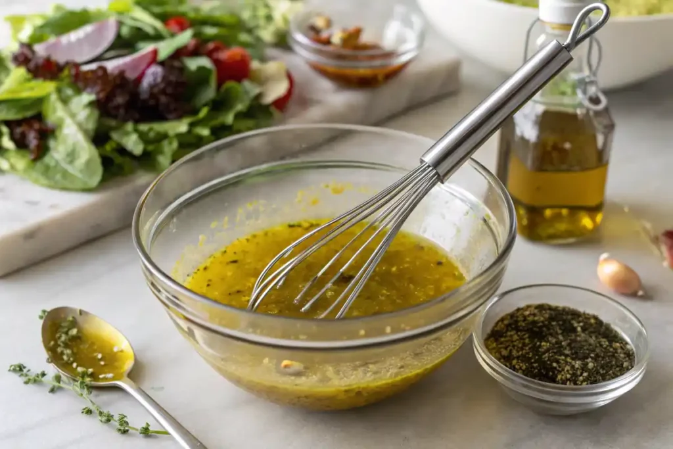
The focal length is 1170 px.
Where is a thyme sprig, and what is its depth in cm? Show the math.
Position in the image: (84, 394)
Edges: (10, 365), (167, 433)
Apparent size = √((167 − 10)² + (433 − 365)²) = 171 px
Actual size ≈ 8.7 cm
Distance = focal length × actual size / apparent size = 1170 × 8.7 / 171 = 59.5 cm
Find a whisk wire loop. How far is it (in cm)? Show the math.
Position in the image: (336, 229)
Edges: (248, 306), (435, 170)
Apparent size = √((435 − 248)² + (306 − 170)²) = 231 px
Actual size ≈ 11.5 cm
Distance = focal length × actual size / apparent size = 1170 × 11.5 / 231 = 58.2 cm
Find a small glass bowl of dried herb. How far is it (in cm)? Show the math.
Position in the image: (560, 347)
Edges: (474, 334), (647, 361)
Apparent size = √((647 − 474)² + (361 − 334)²) = 175 px
Actual size ≈ 8.8 cm
Distance = focal length × actual size / apparent size = 1170 × 8.8 / 175 = 58.8 cm
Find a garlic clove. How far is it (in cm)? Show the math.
Position in the image: (619, 277)
Edges: (598, 261), (644, 296)
Apparent size = √((644 − 598)² + (296 − 261)²) = 58 px
Actual size ≈ 3.2 cm
Distance = focal length × actual size / apparent size = 1170 × 3.2 / 58 = 64.6 cm
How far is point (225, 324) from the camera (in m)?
0.528
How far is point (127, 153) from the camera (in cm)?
77.7
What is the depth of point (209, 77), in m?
0.821
